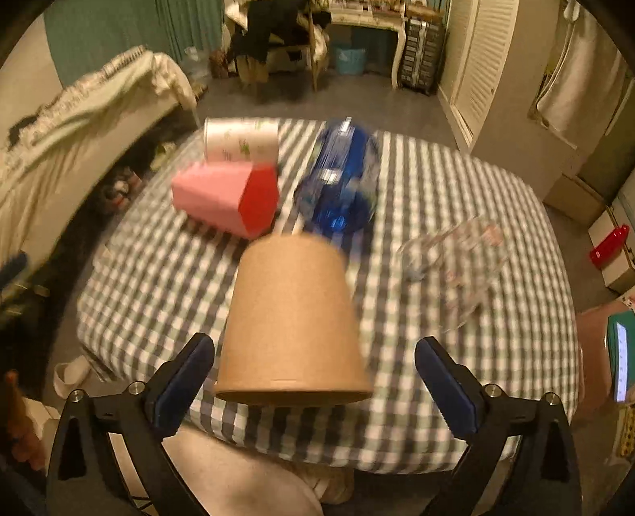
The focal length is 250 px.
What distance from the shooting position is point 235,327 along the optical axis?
0.110 meters

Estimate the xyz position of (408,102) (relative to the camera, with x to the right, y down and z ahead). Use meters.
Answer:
(0.705, -1.212, 1.557)

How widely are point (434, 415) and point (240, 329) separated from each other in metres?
0.153

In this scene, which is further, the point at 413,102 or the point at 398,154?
the point at 413,102

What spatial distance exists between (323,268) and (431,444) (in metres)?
0.153

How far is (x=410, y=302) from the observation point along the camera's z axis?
192mm

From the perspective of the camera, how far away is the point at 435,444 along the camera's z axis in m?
0.129

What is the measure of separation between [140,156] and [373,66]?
2178 mm

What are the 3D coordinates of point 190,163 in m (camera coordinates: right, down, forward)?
(-0.173, -0.130, 0.290)

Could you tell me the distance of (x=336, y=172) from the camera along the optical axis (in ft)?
0.588

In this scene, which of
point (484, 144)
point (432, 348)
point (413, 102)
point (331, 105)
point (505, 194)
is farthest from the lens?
point (413, 102)

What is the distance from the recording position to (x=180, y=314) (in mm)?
182

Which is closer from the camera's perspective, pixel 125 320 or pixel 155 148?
pixel 125 320

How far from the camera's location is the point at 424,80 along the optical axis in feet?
5.139

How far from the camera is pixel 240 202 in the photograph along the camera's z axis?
0.178 metres

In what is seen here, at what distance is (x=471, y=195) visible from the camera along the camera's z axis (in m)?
0.266

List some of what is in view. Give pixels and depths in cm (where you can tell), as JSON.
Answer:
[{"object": "glass", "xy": [457, 261]}, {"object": "brown cup", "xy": [294, 321], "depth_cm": 10.4}]

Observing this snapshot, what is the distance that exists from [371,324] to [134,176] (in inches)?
53.22
